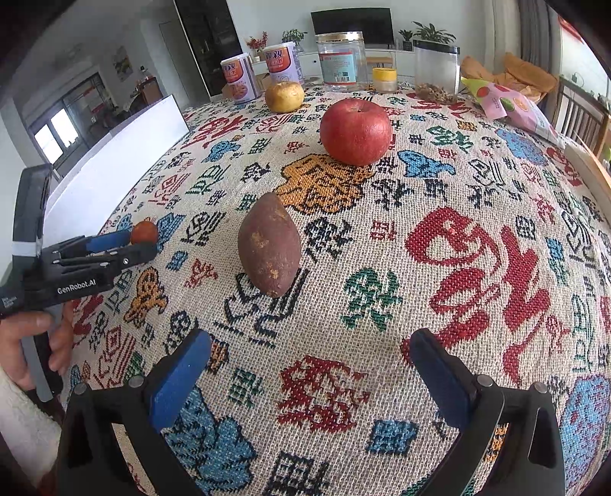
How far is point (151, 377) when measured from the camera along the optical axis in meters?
0.062

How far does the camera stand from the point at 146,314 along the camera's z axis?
153mm

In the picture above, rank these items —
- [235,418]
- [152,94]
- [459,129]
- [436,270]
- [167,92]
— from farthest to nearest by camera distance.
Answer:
1. [167,92]
2. [152,94]
3. [459,129]
4. [436,270]
5. [235,418]

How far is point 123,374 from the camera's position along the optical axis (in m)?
0.125

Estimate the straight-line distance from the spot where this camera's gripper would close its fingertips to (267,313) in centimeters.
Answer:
2.8

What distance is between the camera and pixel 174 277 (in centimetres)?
16.6

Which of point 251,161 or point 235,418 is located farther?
point 251,161

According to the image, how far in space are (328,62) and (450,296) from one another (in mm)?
424

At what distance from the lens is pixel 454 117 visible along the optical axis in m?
0.247

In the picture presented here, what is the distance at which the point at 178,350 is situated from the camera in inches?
3.13

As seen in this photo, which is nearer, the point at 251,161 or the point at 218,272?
the point at 218,272

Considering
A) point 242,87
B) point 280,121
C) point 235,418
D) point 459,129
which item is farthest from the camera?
point 242,87

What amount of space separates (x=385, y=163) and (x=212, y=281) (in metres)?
0.183

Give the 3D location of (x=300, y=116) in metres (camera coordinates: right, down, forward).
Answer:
(-0.012, -0.213, 0.296)

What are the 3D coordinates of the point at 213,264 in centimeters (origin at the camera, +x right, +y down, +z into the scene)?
(-7.2, 0.1, 16.7)

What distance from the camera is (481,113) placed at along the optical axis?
251mm

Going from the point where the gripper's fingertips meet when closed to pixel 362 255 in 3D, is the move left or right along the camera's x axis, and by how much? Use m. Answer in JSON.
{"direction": "right", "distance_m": 0.033}

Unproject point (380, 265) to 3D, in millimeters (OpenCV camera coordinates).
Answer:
(44, 2, 140)

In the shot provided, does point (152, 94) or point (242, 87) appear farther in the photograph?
point (152, 94)

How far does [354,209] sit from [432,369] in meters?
0.126

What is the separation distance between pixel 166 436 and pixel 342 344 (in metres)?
0.129

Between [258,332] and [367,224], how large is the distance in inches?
4.03

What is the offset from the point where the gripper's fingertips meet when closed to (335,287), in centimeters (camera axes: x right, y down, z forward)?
(1.4, -2.2, 0.9)

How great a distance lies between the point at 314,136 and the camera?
250mm

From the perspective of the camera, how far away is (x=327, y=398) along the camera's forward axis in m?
0.104

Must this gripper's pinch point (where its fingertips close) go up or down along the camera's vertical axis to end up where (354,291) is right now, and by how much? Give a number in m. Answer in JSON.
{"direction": "up", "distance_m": 0.020}

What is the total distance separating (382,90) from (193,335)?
0.451 m
